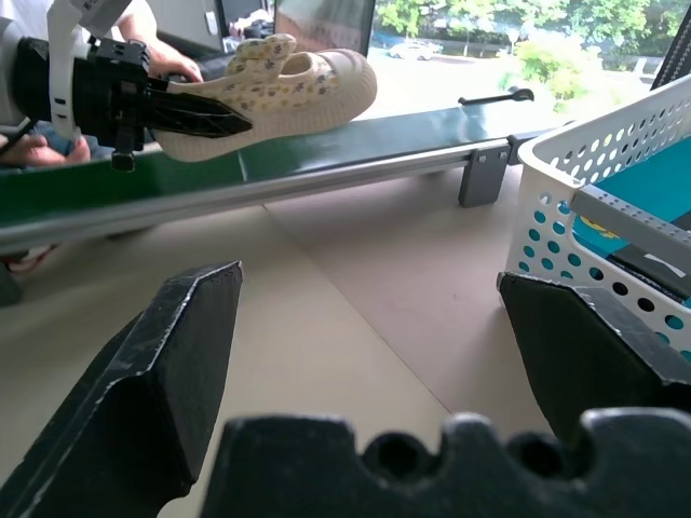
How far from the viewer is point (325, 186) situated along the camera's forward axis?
1.229 feet

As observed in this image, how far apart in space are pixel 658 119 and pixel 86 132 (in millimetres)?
428

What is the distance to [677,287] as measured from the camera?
21.5 cm

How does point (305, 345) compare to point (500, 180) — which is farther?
point (500, 180)

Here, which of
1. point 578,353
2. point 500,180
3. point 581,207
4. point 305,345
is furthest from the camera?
point 500,180

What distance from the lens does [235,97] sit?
11.95 inches

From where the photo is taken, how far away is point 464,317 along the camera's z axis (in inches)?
12.98

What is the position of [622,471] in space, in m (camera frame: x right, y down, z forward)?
(0.031, 0.023, 0.045)

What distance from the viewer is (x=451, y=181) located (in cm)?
47.4

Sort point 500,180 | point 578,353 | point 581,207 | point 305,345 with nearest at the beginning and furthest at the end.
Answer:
point 578,353 < point 581,207 < point 305,345 < point 500,180

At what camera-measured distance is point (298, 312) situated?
33.9 cm

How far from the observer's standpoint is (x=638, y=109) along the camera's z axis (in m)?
0.306

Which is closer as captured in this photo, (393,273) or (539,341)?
(539,341)

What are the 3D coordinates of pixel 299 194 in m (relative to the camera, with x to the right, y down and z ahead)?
(-0.034, -0.056, 0.370)

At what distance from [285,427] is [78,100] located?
0.307 m

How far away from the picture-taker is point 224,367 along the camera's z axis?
0.088 metres

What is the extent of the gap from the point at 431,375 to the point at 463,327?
0.052 m

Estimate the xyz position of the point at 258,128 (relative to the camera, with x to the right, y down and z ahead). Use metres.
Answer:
(-0.062, -0.100, 0.326)

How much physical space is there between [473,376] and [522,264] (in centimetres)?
8.3

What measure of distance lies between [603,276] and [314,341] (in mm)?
193

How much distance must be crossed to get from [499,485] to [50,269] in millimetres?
431

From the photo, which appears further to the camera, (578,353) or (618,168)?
(618,168)

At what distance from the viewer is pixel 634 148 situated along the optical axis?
1.085ft
